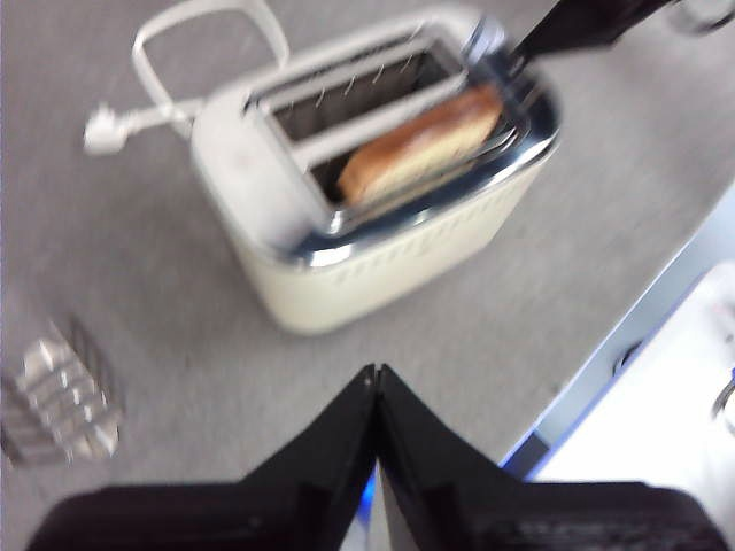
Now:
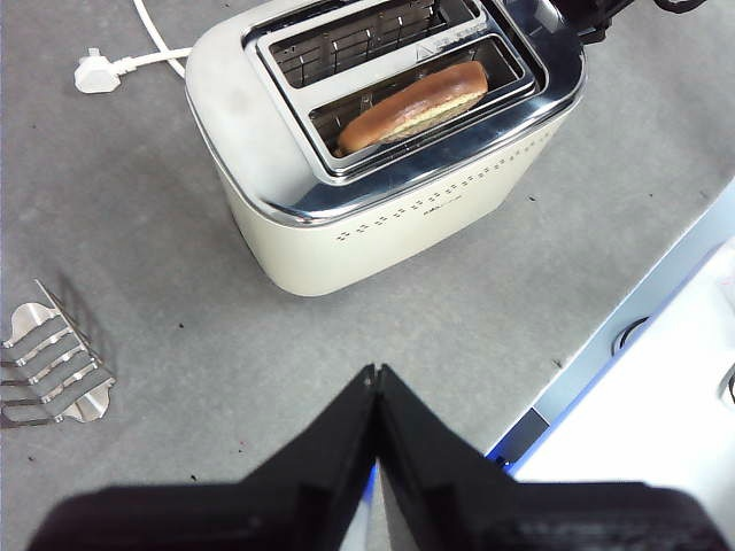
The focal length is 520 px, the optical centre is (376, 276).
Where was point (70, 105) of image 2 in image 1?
[79, 159]
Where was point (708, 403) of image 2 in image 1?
[702, 425]
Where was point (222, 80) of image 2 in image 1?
[226, 137]
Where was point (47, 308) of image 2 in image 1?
[58, 348]
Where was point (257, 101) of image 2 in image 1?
[259, 155]
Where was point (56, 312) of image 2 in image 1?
[67, 352]
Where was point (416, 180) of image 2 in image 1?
[408, 223]
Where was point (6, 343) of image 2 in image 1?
[18, 381]
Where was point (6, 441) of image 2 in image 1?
[18, 479]
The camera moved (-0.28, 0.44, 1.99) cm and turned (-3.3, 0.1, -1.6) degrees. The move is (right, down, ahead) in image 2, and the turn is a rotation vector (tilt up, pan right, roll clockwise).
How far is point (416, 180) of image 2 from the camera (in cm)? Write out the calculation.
In image 1: (408, 223)
Lens distortion: small
With the camera's turn undone = (408, 223) rotated by (3.3, -0.1, 1.6) degrees = (409, 193)
Disparity in y = 193 - 180 = 13 px
Pixels from centre = 193 - 276 = -83 px
Depth = (focal length · move down - pixels from centre · move ahead) / disparity = (520 · 0.44 - (-83) · 1.99) / 13 = (228.8 - (-165.17)) / 13 = 393.97 / 13 = 30.3 cm
